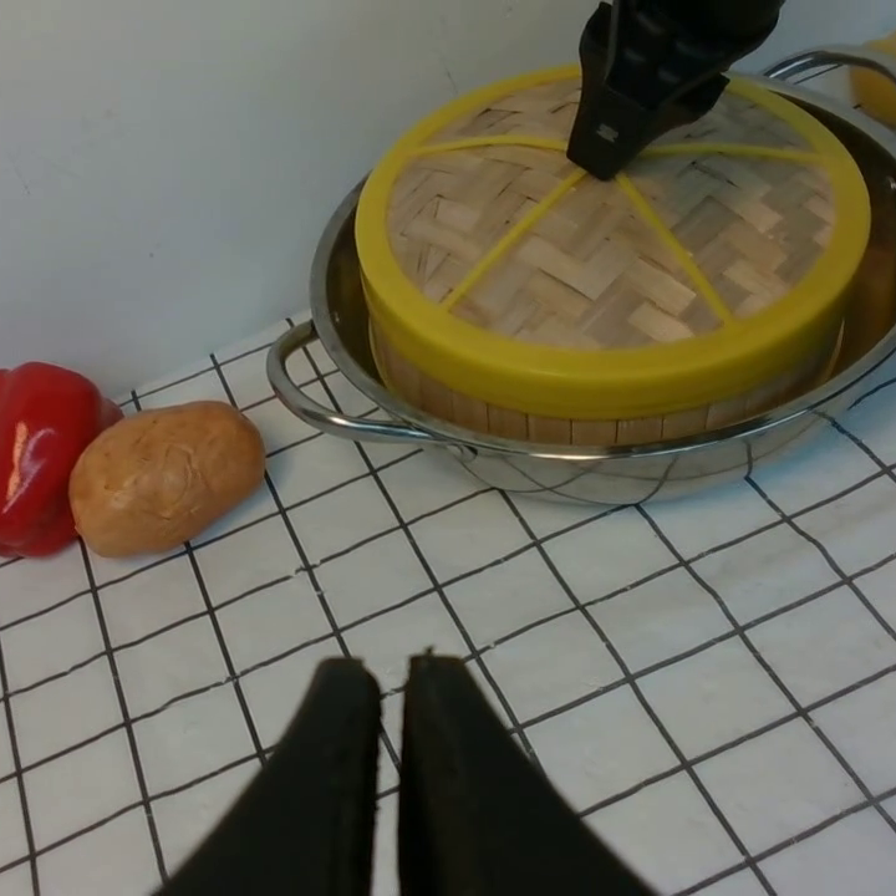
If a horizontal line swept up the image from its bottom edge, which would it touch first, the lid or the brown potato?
the brown potato

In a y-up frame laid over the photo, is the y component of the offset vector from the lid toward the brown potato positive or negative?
negative

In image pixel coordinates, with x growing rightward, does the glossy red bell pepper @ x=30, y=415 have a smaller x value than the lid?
yes

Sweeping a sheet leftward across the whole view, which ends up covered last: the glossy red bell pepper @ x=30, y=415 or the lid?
the glossy red bell pepper

